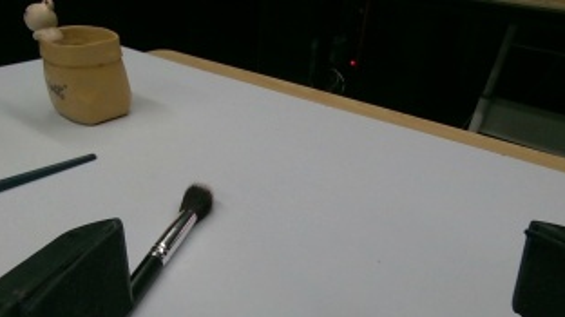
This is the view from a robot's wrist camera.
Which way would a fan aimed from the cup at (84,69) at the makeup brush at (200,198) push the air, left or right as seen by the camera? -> Right
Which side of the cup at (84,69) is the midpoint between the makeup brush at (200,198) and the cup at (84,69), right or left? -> Right
